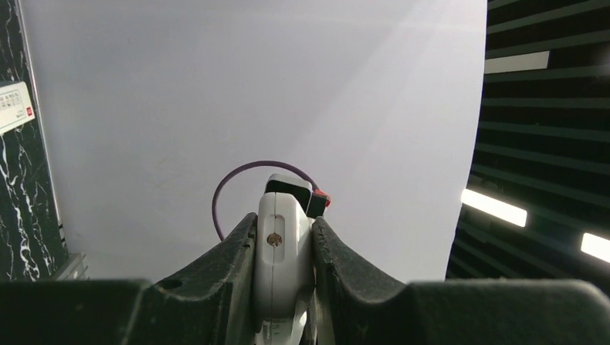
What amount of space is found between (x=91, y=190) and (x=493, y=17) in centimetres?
261.4

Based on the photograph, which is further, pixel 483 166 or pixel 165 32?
pixel 483 166

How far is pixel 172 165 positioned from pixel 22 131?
0.863ft

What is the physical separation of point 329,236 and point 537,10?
2534 millimetres

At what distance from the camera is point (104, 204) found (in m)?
0.695

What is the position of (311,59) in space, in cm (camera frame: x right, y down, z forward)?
(1.3, -24.4, 73.0)

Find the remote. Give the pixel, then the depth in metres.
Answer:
(282,258), 0.108 metres

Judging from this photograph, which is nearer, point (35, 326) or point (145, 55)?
point (35, 326)

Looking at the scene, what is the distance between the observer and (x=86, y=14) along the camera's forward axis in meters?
0.618

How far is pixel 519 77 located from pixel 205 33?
2141mm

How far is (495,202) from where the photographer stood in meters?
2.361

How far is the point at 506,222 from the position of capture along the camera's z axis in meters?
2.318

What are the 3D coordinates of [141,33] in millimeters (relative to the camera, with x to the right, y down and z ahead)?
(-323, -275, 647)

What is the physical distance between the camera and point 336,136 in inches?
30.63

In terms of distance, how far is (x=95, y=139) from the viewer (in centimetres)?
66.3

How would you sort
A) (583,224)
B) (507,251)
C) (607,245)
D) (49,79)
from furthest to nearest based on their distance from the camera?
1. (507,251)
2. (583,224)
3. (607,245)
4. (49,79)

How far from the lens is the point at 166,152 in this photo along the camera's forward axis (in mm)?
702

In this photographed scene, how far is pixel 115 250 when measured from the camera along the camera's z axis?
0.725 m
